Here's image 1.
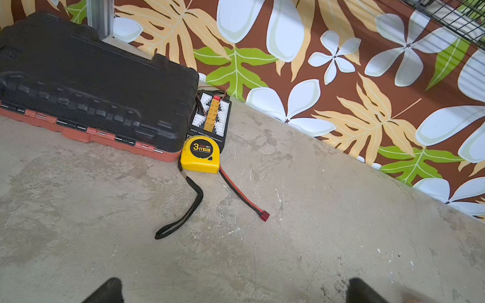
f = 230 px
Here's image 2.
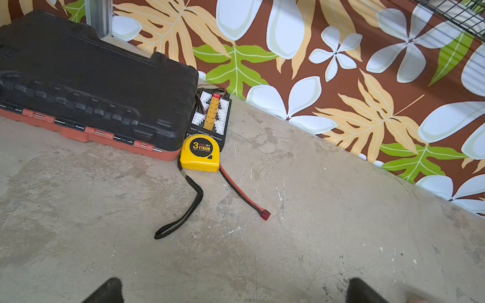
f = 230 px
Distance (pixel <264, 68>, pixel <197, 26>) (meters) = 0.170
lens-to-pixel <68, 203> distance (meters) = 0.243
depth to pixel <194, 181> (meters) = 0.329
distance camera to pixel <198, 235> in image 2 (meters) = 0.278
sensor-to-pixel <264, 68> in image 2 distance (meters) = 0.524
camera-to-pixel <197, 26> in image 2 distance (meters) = 0.497
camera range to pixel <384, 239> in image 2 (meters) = 0.409
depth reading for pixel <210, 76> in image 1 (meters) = 0.557
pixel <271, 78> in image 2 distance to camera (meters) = 0.533
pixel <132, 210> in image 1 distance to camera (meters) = 0.268
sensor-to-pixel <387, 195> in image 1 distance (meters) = 0.522
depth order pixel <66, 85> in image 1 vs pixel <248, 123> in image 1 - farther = pixel <248, 123> in image 1
